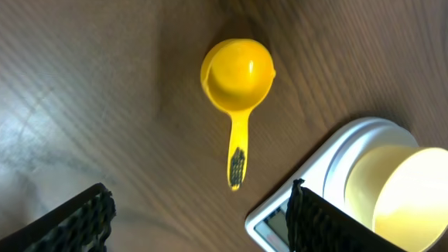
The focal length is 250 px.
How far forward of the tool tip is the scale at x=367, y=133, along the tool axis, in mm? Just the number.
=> 165
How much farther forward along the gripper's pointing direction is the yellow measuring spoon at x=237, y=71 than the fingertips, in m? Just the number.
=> 0.158
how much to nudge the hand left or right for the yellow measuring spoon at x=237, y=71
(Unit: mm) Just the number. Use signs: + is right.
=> 33
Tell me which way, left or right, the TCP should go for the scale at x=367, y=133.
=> right
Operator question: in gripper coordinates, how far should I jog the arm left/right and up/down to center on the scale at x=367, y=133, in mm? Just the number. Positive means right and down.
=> [181, 68]
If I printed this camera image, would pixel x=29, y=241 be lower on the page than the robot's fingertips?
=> yes
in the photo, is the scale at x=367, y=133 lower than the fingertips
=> no
